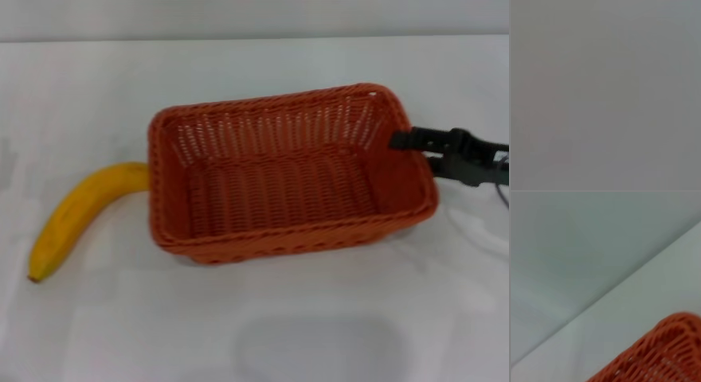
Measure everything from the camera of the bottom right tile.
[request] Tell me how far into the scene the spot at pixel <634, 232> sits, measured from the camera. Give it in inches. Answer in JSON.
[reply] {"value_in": 18.4}
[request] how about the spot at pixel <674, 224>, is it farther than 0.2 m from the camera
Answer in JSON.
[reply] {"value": true}
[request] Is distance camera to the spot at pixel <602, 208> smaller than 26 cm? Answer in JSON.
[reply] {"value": false}
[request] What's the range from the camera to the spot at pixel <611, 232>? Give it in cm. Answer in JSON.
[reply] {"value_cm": 46.9}
